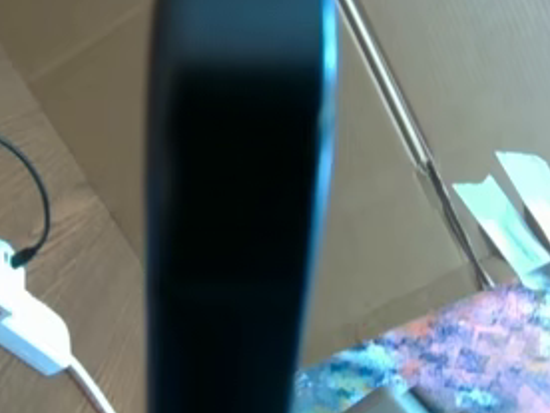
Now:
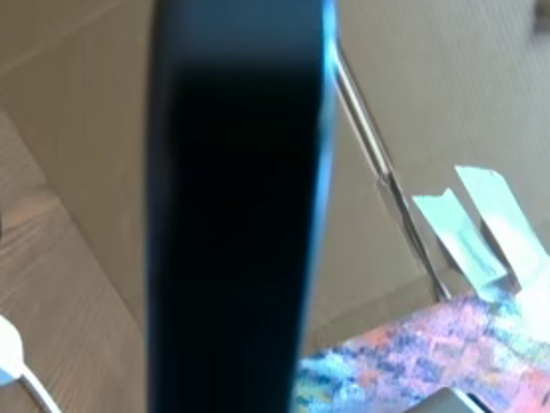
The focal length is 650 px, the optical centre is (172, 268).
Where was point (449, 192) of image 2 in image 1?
[490, 179]
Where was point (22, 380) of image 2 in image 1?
[70, 369]
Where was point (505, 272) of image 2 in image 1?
[549, 258]
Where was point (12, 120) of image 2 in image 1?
[52, 120]
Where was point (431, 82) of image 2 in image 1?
[469, 68]
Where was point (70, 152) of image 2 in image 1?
[108, 149]
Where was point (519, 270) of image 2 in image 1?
out of view
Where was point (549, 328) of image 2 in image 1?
out of view
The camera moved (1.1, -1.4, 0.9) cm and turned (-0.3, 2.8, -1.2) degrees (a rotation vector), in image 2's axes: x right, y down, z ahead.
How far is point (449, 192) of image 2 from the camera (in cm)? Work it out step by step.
Match in image 1: (490, 179)
Lens distortion: small
Without the rotation = (490, 179) rotated by (0.3, -2.8, 1.2) degrees = (453, 184)
Shift in y = 184 − 192 = -8 px, too small to triangulate
Depth ≈ 93.9 cm
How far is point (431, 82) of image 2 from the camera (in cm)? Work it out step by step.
Match in image 1: (469, 68)
Lens distortion: small
Without the rotation = (469, 68) rotated by (0.3, -2.8, 1.2) degrees = (436, 74)
Shift in y = 74 − 82 = -8 px, too small to triangulate
Depth ≈ 88.9 cm
